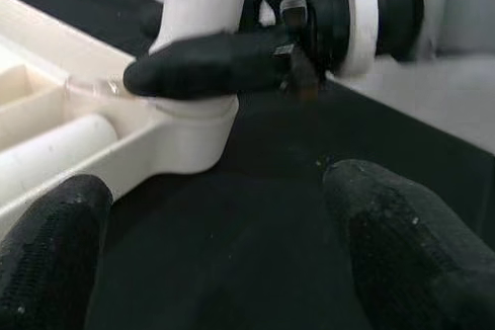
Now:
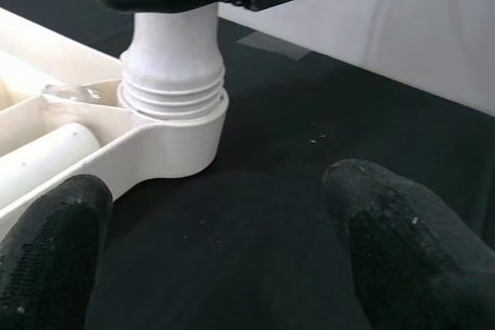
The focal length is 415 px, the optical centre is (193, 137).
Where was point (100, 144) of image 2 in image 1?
[119, 136]
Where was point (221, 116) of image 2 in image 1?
[230, 119]
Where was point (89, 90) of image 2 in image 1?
[110, 84]
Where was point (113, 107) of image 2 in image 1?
[132, 102]
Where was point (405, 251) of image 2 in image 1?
on the gripper
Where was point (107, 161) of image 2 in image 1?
[128, 151]
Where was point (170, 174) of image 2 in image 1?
[179, 170]
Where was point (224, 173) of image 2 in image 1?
[228, 172]
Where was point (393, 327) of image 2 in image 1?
on the gripper
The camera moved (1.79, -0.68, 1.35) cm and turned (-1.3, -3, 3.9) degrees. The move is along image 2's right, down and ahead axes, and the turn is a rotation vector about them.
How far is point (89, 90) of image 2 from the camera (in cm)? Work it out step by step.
Match in image 1: (110, 84)
Lens distortion: small
Corrected for the turn = (110, 84) rotated by (1.3, 3, -3.9) degrees = (128, 80)
Parallax in x = 128 - 89 = 39 px
Pixels from centre = 128 - 193 = -65 px
Depth = (focal length * move right - pixels from centre * move ahead) / parallax = (415 * 1.79 - (-65) * 1.35) / 39 = (742.85 - (-87.75)) / 39 = 830.6 / 39 = 21.3 cm
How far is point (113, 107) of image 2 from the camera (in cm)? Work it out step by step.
Match in image 1: (132, 102)
Lens distortion: small
Corrected for the turn = (132, 102) rotated by (1.3, 3, -3.9) degrees = (151, 96)
Parallax in x = 151 - 113 = 38 px
Pixels from centre = 151 - 193 = -42 px
Depth = (focal length * move right - pixels from centre * move ahead) / parallax = (415 * 1.79 - (-42) * 1.35) / 38 = (742.85 - (-56.7)) / 38 = 799.55 / 38 = 21.0 cm
